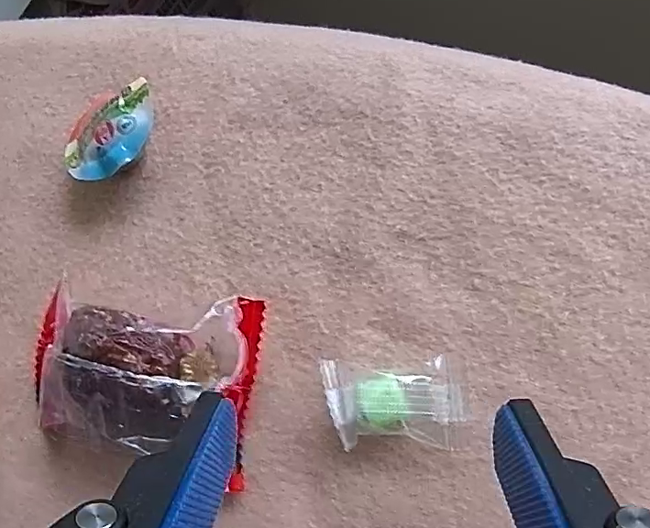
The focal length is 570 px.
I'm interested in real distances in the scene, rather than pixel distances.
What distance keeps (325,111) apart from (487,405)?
0.349 feet

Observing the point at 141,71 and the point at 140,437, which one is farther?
the point at 141,71

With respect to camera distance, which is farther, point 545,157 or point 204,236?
point 204,236

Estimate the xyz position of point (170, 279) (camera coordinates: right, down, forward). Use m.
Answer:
(-0.051, 0.005, 0.180)

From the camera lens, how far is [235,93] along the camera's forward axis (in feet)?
0.637

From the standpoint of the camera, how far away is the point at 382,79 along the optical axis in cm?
18.2

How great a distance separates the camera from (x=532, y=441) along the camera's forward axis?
0.096 meters

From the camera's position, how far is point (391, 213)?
0.550 ft

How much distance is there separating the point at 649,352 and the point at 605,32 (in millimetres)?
669

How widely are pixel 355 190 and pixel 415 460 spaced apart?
0.082 meters

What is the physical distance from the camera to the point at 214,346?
15.4 centimetres

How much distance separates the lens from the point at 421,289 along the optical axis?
0.526 feet

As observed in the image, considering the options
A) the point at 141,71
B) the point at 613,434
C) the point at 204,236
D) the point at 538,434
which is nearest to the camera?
the point at 538,434

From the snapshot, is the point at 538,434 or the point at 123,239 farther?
the point at 123,239

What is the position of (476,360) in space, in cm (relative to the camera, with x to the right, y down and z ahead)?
(4.2, 2.7, 15.1)

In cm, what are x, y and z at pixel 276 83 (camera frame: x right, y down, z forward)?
(-1.7, -6.3, 19.1)

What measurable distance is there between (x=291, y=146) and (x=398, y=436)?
0.321 feet

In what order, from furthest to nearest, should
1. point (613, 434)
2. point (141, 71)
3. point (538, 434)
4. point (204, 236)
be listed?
point (141, 71)
point (204, 236)
point (613, 434)
point (538, 434)

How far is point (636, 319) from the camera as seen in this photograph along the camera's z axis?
142mm

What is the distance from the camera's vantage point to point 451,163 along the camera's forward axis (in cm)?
16.8

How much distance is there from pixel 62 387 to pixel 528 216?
0.484 ft

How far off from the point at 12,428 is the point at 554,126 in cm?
21.5

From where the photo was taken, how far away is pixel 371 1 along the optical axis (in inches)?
30.40
